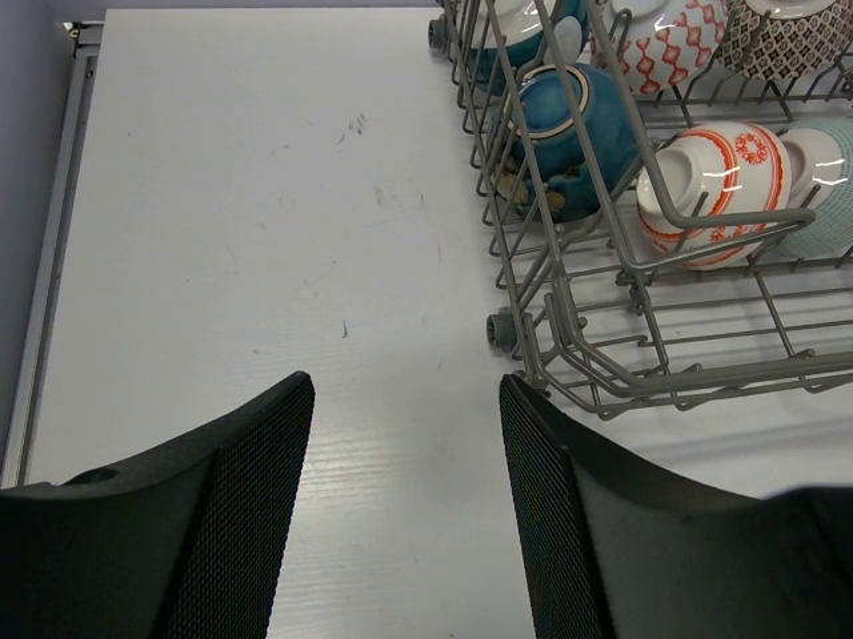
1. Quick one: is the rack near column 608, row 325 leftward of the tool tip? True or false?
False.
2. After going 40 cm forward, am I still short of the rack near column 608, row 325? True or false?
False.
